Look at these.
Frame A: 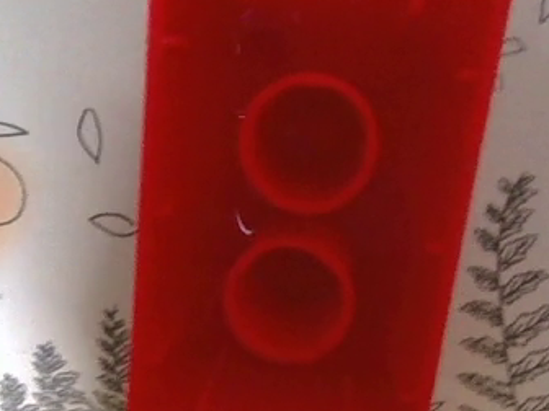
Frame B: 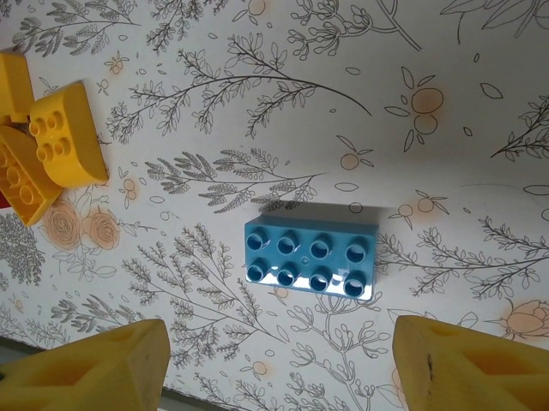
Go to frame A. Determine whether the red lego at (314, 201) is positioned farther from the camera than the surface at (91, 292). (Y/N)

N

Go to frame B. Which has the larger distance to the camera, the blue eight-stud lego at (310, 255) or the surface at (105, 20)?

the surface at (105, 20)

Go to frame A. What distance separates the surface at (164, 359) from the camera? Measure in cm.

6.8 centimetres

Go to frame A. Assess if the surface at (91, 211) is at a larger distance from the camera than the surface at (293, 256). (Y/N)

Y

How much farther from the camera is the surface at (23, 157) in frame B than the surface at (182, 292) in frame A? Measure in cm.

15.0 centimetres

